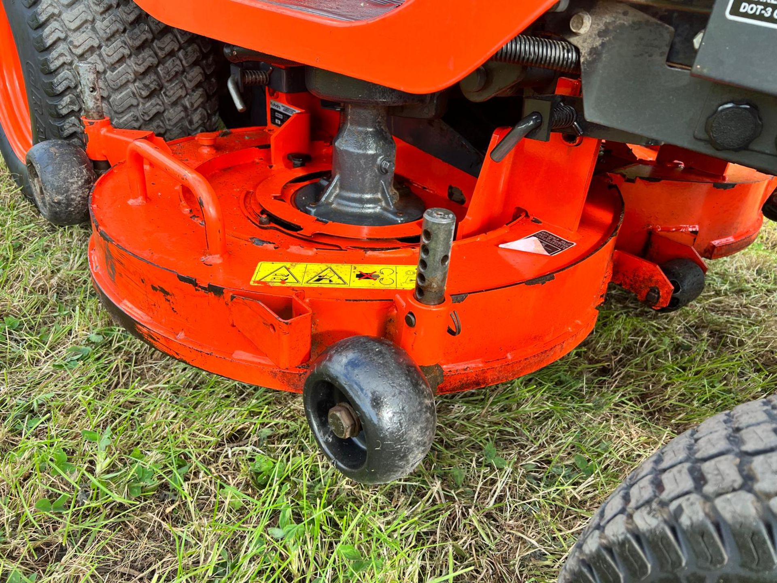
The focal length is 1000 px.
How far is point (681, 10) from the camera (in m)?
0.720
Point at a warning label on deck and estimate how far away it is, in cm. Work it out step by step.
Location: (335, 275)
Endpoints: (254, 273), (414, 277)
Apparent span = √((414 - 254)² + (277 - 273)²) = 160 px
Physical span ≈ 15.5 cm
Depth = focal length · physical span / apparent span = 1000 · 15.5 / 160 = 96.9 cm
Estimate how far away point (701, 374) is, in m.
1.227
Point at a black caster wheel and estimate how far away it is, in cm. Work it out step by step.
Location: (370, 409)
Endpoints: (340, 342), (399, 477)
Apparent span = √((399 - 340)² + (477 - 342)²) = 147 px
Physical span ≈ 12.3 cm
Depth = focal length · physical span / apparent span = 1000 · 12.3 / 147 = 83.7 cm
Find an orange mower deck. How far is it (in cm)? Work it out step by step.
Location: (334, 269)
Endpoints: (89, 245), (602, 292)
Apparent span = √((602 - 89)² + (292 - 245)²) = 515 px
Physical span ≈ 51.1 cm
Depth = focal length · physical span / apparent span = 1000 · 51.1 / 515 = 99.2 cm
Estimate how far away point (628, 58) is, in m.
0.755
